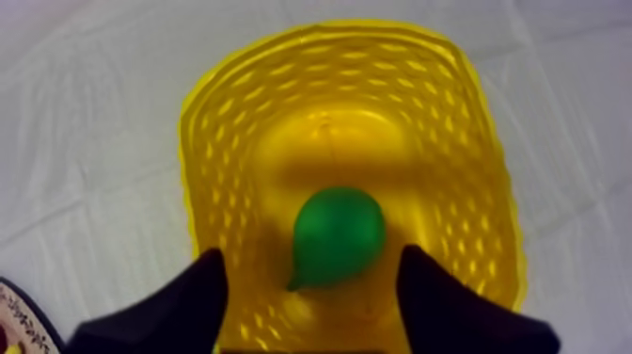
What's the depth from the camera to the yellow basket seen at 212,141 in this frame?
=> 0.229 meters
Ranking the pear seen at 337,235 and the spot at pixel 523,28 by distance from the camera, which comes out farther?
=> the spot at pixel 523,28
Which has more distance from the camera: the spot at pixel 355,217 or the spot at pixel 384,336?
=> the spot at pixel 384,336
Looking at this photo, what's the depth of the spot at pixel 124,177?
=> 0.295 meters
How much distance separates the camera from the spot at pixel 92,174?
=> 0.296 meters
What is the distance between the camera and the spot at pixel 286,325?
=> 0.265 meters
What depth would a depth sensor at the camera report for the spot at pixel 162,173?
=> 0.296 meters
